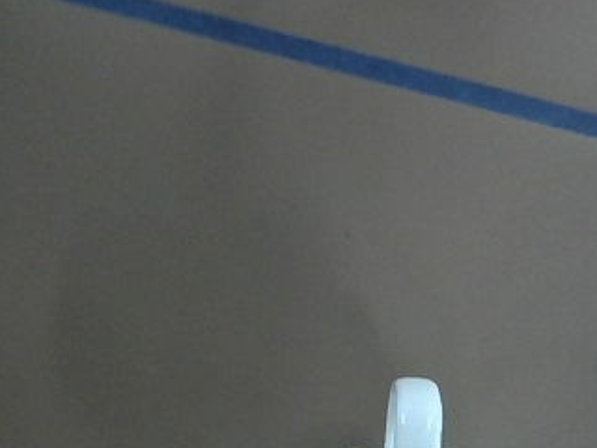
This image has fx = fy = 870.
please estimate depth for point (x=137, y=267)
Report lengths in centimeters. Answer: approx. 34.6 cm
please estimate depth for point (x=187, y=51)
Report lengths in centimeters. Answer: approx. 35.8 cm
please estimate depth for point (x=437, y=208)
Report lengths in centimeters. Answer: approx. 34.6 cm
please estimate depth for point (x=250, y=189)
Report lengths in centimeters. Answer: approx. 34.9 cm
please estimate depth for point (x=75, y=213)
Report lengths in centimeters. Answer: approx. 35.0 cm
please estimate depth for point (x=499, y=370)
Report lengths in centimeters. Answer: approx. 33.6 cm
